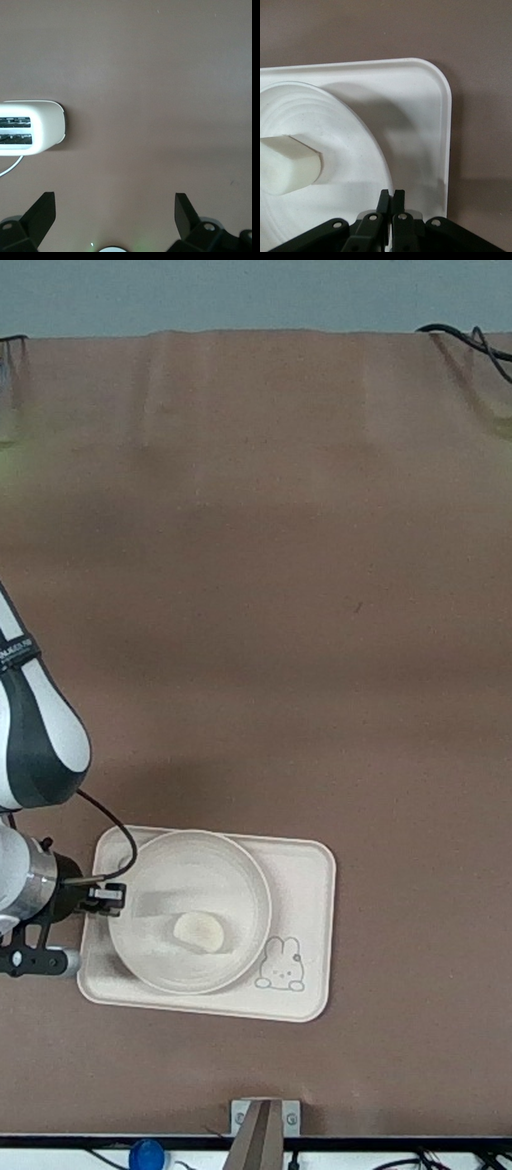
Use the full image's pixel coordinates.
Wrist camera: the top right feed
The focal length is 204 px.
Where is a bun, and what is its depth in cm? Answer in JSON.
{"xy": [283, 165], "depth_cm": 17.2}
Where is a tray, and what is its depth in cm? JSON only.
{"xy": [421, 100], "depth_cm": 17.8}
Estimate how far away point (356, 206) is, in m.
0.198
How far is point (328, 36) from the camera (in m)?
0.202
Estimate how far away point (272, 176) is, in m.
0.175
